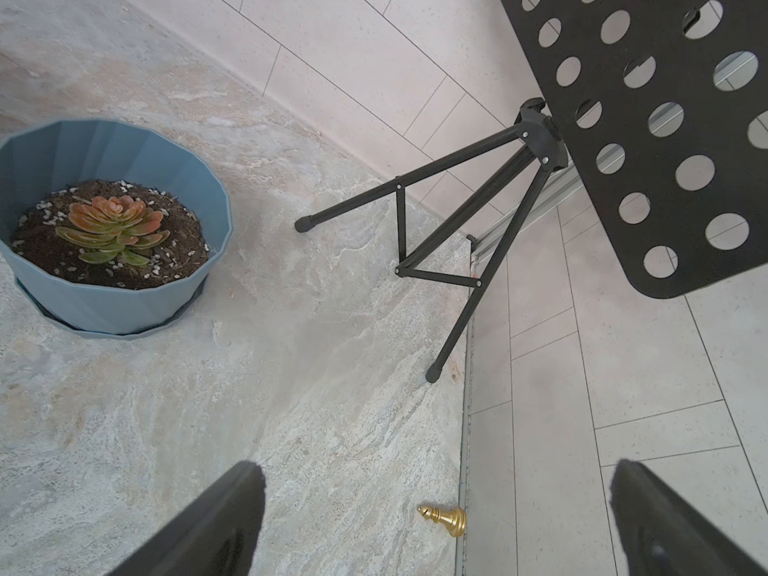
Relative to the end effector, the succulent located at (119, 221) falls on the left.
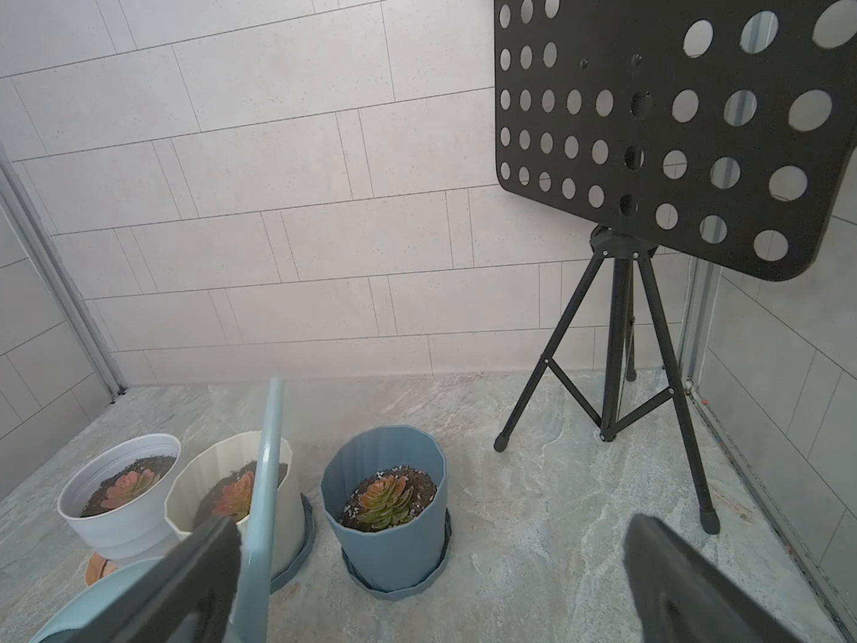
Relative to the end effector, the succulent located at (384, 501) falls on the left.
